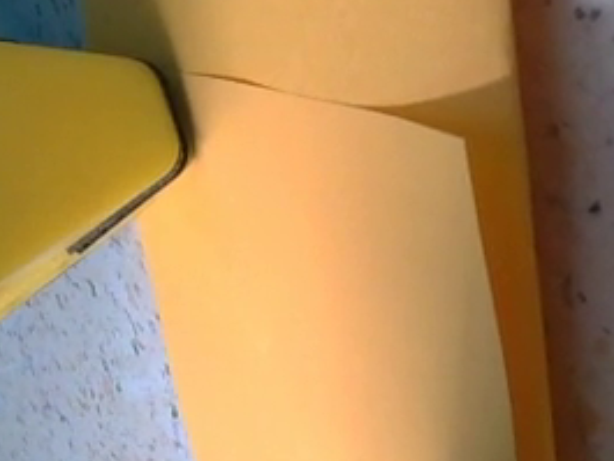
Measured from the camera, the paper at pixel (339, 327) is 109 mm away.
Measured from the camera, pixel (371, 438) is 110 mm away.
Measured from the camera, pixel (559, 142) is 75 mm away.
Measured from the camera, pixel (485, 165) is 81 mm away.
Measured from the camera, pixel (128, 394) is 189 mm away.
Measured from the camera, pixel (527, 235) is 80 mm away.
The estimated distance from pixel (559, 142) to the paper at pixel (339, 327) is 43 mm.
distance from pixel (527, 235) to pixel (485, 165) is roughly 7 mm
